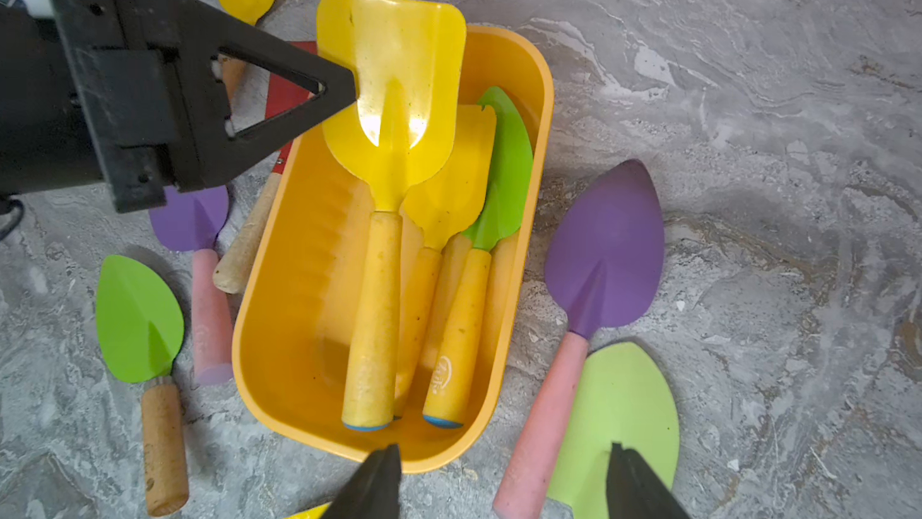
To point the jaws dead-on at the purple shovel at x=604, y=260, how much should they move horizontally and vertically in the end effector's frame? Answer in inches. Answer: 2.4 right, 2.1 down
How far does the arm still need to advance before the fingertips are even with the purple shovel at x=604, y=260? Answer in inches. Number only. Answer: 7.1
